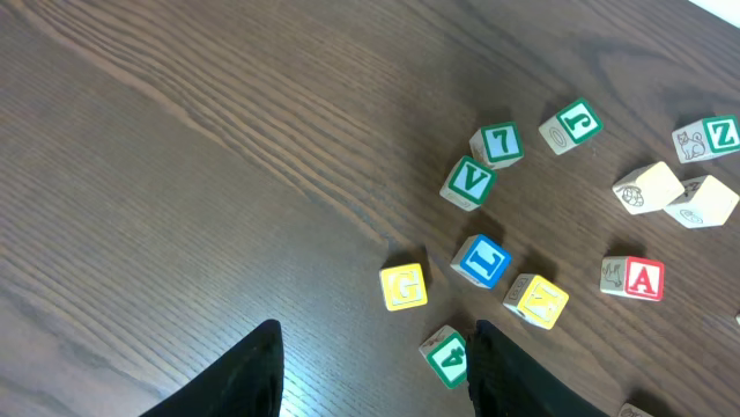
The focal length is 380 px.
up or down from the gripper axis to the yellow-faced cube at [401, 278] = down
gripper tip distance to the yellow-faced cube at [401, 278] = 18 centimetres
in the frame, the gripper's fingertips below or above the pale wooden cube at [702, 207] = below
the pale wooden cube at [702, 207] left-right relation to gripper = right
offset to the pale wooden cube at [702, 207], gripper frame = right 26 centimetres, then down 6 centimetres, then forward 19 centimetres
